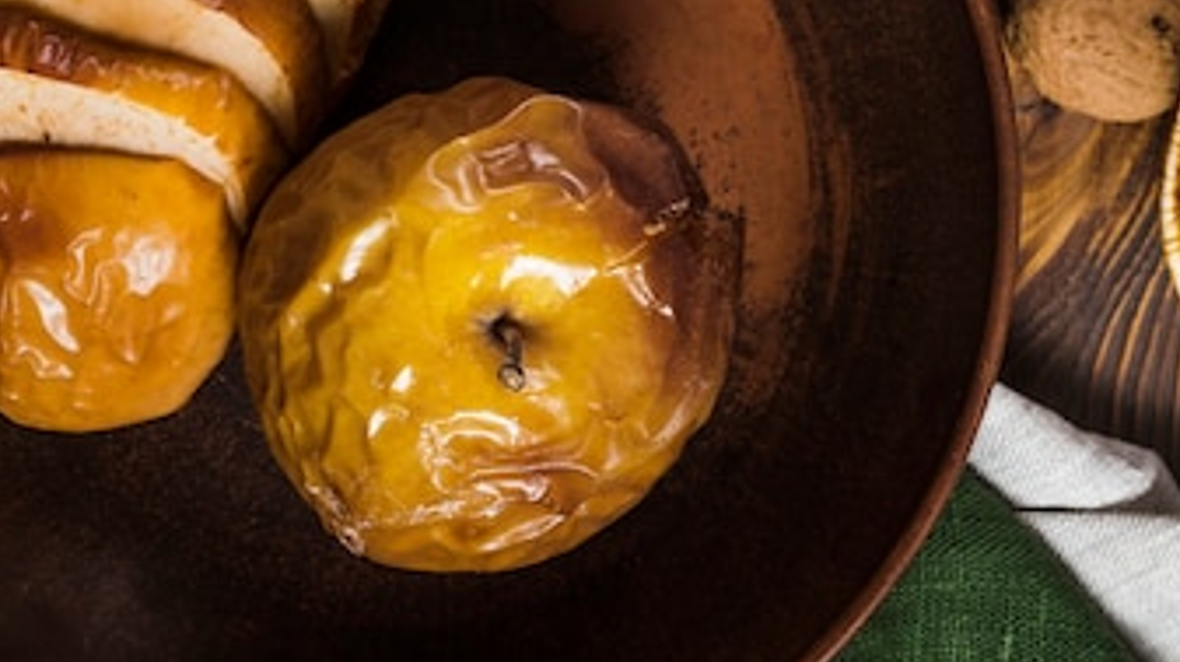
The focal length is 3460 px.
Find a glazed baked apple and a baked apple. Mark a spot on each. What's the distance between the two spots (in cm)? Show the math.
Glazed baked apple: pixel (134, 54), depth ≈ 54.1 cm
Baked apple: pixel (484, 323), depth ≈ 53.3 cm
Offset in the image plane ≈ 6.9 cm
Depth offset = 54.1 - 53.3 = 0.8 cm
Total distance = √(offset in the image plane² + depth offset²) = √(6.9² + 0.8²) = 6.9 cm
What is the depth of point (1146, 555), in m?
0.62
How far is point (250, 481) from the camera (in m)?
0.60
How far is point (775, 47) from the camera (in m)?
0.60
